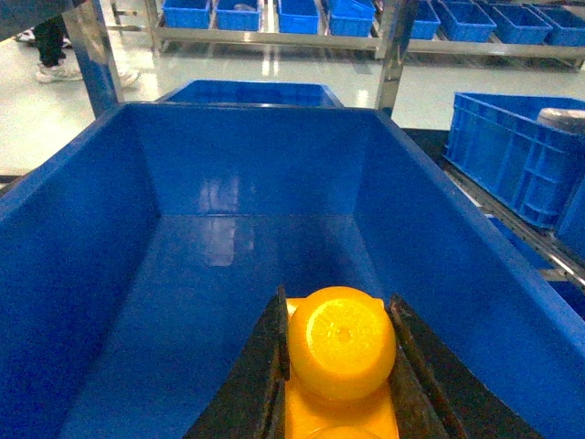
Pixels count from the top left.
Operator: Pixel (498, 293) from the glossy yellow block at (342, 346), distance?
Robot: 199 millimeters.
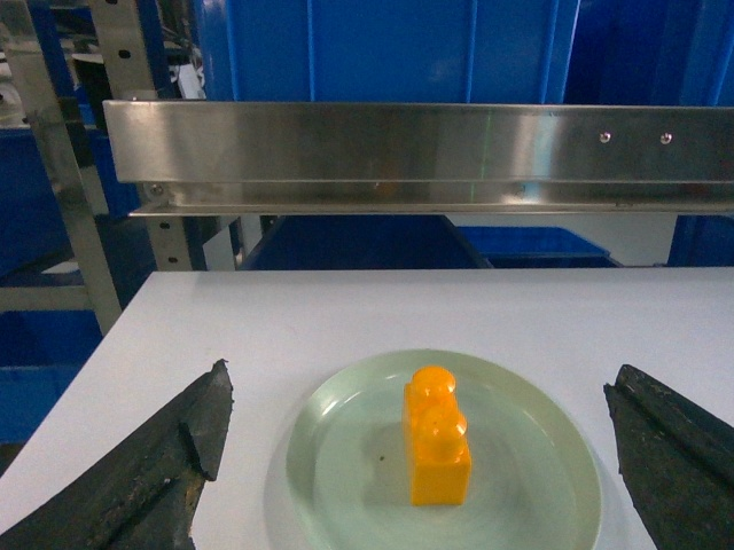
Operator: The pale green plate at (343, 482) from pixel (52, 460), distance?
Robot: 189 millimeters.
